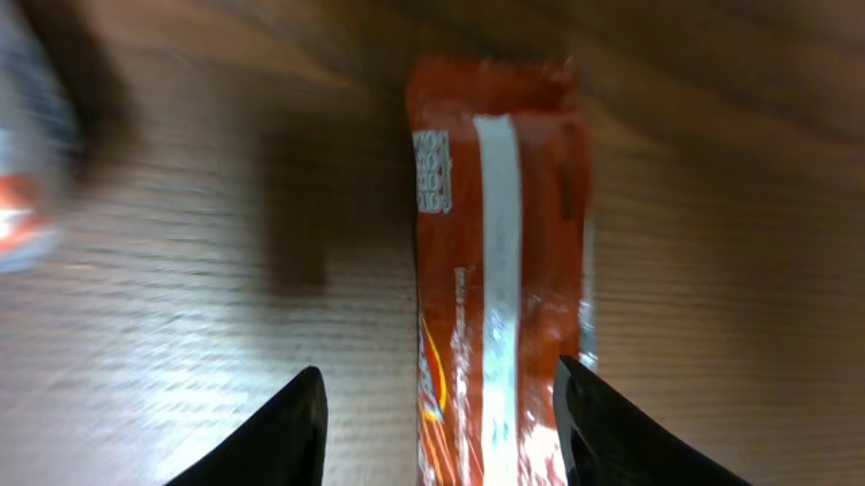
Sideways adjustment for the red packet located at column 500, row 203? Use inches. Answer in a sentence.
The lateral move that lines the hand up with the red packet located at column 500, row 203 is 0.7in right.
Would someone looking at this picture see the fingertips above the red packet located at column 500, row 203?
No.
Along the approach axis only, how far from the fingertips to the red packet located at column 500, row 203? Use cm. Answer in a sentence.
Ignoring sideways offset, the red packet located at column 500, row 203 is ahead of the fingertips along the tool axis by 3.3cm.
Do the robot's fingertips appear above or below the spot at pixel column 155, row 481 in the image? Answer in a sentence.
The robot's fingertips appear above the spot at pixel column 155, row 481 in the image.
